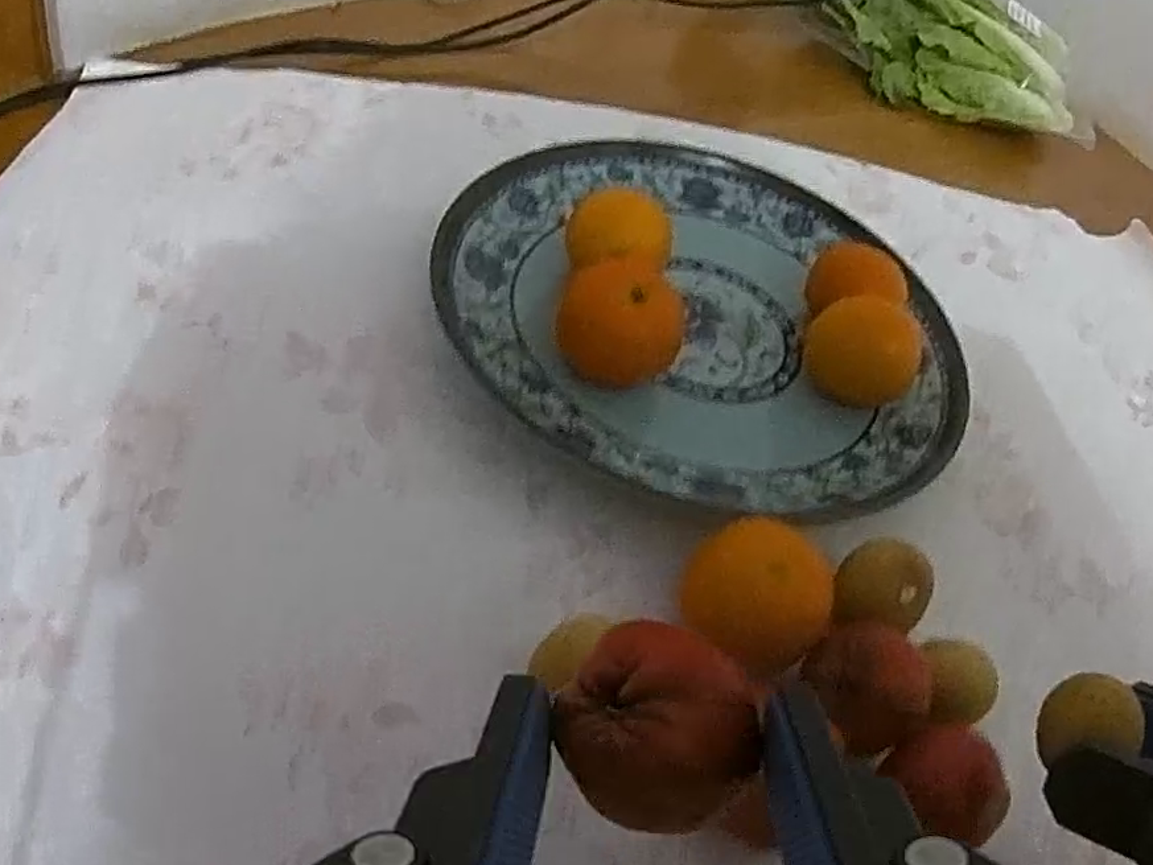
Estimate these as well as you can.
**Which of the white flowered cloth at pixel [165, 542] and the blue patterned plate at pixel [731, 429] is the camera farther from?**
blue patterned plate

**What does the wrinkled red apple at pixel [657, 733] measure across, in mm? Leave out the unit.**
29

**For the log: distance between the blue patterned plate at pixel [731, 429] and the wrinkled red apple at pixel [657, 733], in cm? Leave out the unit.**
13.5

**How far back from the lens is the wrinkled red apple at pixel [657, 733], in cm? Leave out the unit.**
10.8

